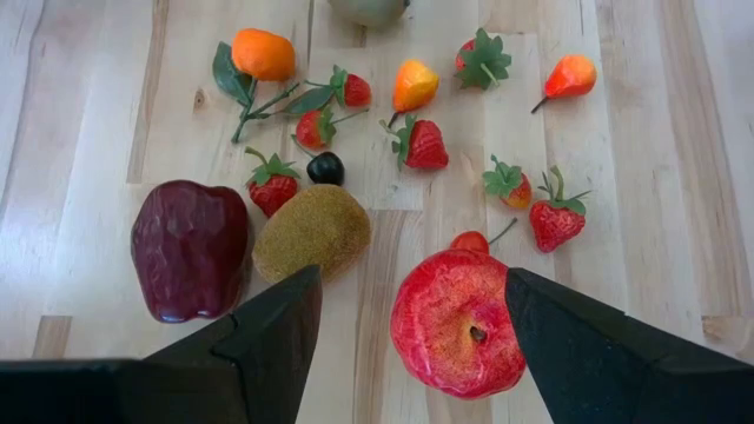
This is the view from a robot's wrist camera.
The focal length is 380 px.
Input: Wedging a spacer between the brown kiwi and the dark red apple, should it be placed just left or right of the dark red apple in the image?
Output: Right
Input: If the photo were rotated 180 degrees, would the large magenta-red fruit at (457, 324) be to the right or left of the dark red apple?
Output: Left
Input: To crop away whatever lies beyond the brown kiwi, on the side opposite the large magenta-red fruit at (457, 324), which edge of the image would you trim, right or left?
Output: Left
